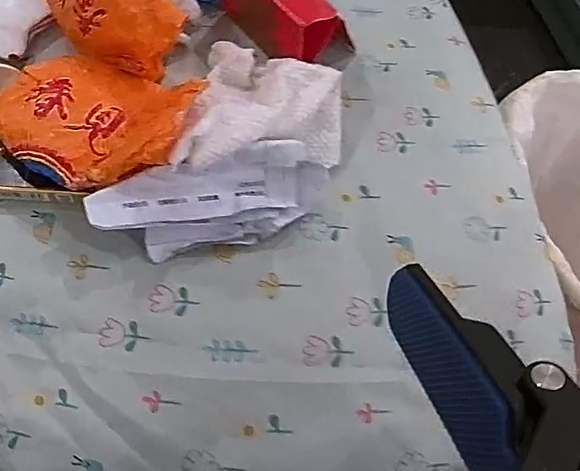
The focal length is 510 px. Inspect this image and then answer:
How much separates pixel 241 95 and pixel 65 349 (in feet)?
0.560

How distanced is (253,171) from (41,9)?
214mm

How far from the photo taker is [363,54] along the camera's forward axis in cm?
34.1

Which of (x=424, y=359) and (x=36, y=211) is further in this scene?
(x=36, y=211)

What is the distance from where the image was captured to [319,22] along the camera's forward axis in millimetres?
279

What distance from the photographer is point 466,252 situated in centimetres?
27.8

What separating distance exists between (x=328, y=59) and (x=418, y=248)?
14.7 cm

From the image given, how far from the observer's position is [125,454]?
0.210 m

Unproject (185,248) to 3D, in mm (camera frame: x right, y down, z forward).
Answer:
(-53, 7, 256)

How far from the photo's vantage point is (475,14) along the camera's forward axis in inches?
42.03

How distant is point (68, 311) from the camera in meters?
0.236

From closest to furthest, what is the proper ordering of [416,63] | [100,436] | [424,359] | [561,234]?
[424,359]
[100,436]
[416,63]
[561,234]

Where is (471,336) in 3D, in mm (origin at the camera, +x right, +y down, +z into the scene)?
(35, 20, 93)

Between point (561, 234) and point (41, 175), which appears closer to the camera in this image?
point (41, 175)

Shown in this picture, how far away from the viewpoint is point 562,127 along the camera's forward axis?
0.464 meters

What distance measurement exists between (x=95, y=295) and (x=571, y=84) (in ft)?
1.436

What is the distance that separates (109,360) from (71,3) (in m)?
0.217

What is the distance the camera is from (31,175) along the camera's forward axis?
255 millimetres

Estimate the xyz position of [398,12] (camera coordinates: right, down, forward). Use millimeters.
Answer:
(92, -168, 367)

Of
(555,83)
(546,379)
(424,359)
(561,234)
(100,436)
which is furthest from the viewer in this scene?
(561,234)

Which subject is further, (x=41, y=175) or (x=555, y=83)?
(x=555, y=83)

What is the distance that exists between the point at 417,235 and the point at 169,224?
0.134 metres

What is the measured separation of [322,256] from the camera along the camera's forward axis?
269 millimetres
